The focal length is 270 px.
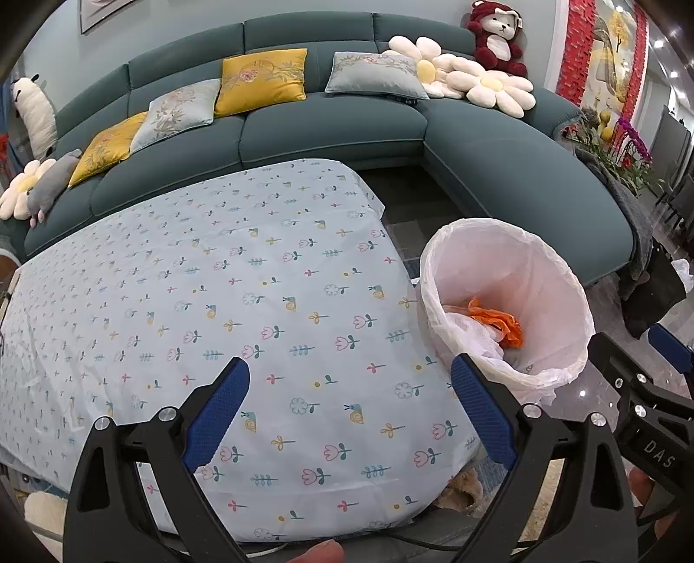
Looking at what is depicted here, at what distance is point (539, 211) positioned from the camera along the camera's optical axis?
0.500 meters

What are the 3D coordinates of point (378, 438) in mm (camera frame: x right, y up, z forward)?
(27, -136, 202)

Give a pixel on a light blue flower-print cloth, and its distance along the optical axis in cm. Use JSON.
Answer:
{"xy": [216, 282], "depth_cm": 31.0}

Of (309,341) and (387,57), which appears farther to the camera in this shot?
(387,57)

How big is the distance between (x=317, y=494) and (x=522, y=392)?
0.207m

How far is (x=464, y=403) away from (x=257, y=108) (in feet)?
3.957

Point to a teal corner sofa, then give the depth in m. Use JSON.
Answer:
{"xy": [329, 129], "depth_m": 0.813}

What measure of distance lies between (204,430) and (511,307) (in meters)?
0.473

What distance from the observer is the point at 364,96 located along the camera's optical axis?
35.55 inches

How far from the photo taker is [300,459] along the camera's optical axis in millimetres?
189

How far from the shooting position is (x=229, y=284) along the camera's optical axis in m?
0.307

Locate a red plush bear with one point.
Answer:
[497,37]

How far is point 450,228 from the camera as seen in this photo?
32.1 cm

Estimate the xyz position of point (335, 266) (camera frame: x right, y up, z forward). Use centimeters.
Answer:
(-1.5, 1.8, 32.3)

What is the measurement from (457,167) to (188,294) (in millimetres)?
782

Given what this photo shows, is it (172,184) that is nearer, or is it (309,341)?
(309,341)

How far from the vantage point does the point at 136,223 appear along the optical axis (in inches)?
15.84

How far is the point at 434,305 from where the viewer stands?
0.248 meters

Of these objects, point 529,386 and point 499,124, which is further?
point 499,124

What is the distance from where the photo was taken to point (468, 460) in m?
0.193
